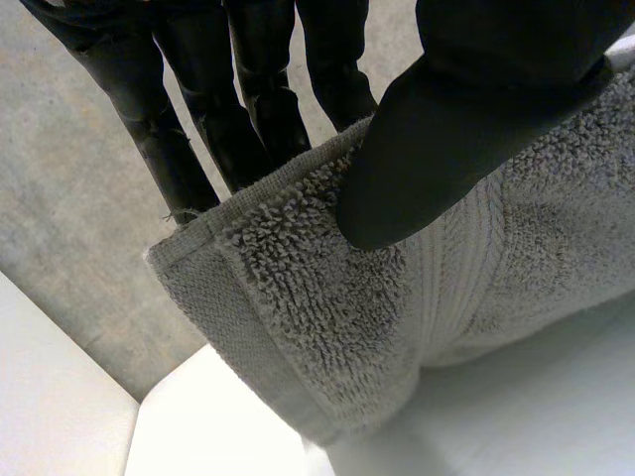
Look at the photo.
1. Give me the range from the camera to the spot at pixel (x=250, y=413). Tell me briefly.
Roughly 48 cm from the viewpoint.
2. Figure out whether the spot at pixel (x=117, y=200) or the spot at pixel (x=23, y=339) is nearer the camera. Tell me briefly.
The spot at pixel (x=23, y=339) is nearer.
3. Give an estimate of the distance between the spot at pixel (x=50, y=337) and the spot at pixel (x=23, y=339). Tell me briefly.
That's roughly 6 cm.
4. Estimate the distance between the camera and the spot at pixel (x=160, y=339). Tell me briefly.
I'd estimate 72 cm.
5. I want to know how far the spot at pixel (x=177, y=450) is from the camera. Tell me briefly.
51 cm or so.
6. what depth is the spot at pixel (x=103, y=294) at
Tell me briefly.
It's roughly 68 cm from the lens.
